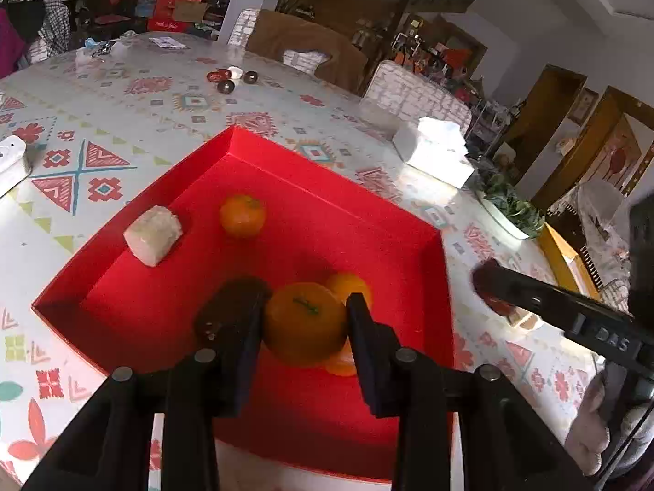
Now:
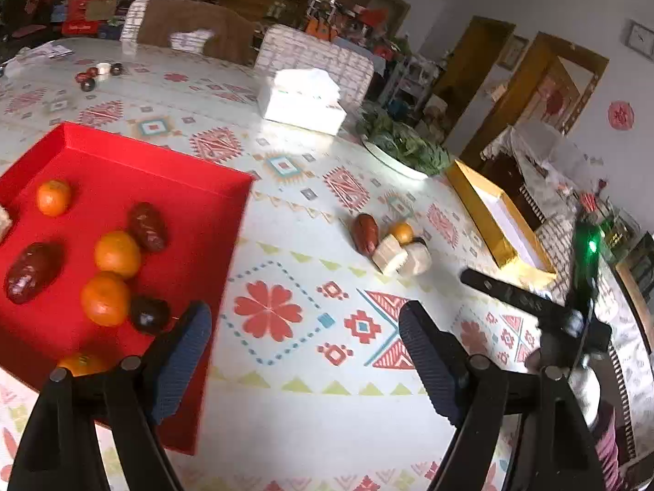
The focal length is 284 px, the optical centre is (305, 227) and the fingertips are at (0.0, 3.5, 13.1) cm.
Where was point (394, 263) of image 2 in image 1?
[523, 319]
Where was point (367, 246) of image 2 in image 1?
[503, 301]
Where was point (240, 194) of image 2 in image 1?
[437, 247]
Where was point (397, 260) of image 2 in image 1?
[526, 316]
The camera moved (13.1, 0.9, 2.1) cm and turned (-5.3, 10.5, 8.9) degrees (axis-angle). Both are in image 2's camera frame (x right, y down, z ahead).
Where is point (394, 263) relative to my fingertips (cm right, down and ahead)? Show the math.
Same point in image 1: (523, 319)
Lens distortion: too large to triangulate
Depth by eye ≈ 27.8 cm
Right of the camera ≈ 9.0 cm
Down from the camera ≈ 3.7 cm
Offset = (right, down, depth) - fingertips = (9.0, 3.7, 27.8) - (0.0, 3.5, 13.1) = (9.0, 0.2, 14.7) cm
Between the fingers? no
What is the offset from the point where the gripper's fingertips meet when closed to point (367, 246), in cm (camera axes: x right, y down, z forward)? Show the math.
Same point in image 1: (503, 301)
Lens distortion: too large to triangulate
Depth by eye ≈ 28.3 cm
Right of the camera = (x - centre x) × depth / focal length = (367 - 305) × 28.3 / 284 = 6.2 cm
Down from the camera = (y - centre y) × depth / focal length = (246 - 227) × 28.3 / 284 = 1.9 cm
Offset = (right, down, depth) - fingertips = (6.2, 1.9, 28.3) - (0.0, 3.5, 13.1) = (6.2, -1.6, 15.2) cm
Between the fingers? no
